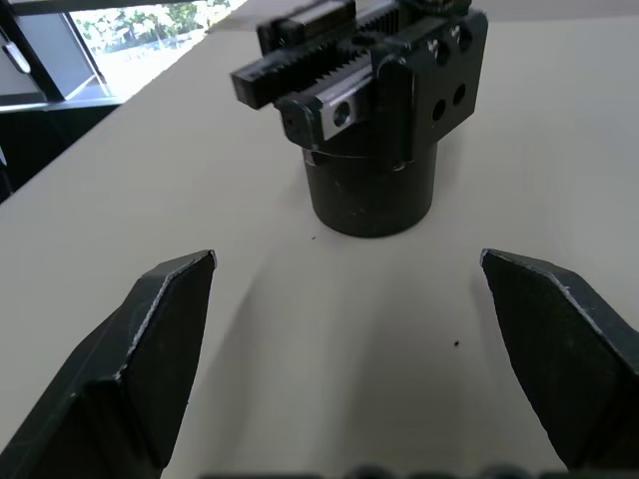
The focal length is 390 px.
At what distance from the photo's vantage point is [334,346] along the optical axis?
0.372 feet

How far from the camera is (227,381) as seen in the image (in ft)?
0.362

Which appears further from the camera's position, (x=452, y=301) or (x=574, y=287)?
(x=452, y=301)

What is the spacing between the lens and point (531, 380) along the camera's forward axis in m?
0.078

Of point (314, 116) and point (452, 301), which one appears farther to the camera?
point (452, 301)

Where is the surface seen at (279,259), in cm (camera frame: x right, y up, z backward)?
(-1.4, -0.8, -14.1)

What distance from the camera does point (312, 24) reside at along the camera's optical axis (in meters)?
0.109

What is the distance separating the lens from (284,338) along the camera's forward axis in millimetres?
118

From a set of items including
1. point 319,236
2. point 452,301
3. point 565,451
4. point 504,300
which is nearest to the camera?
point 565,451

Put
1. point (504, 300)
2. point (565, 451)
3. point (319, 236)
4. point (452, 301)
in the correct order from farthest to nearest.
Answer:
point (319, 236) > point (452, 301) > point (504, 300) > point (565, 451)

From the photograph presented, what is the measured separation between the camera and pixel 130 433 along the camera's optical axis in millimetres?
62

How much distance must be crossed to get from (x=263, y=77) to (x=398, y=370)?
0.084 meters

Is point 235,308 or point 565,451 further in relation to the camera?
point 235,308

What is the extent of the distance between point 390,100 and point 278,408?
0.270 feet

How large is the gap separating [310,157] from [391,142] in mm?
32

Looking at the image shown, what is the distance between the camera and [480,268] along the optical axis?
0.411 feet

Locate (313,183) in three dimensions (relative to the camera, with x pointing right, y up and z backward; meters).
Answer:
(-0.002, 0.019, -0.137)

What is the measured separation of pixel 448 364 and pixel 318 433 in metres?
0.038

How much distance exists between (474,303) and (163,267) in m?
0.086

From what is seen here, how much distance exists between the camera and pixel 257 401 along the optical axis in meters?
0.105

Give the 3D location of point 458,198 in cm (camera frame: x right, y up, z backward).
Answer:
(5.4, 1.5, -15.2)

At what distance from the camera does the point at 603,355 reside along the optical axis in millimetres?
60

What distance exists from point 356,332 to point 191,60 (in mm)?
293
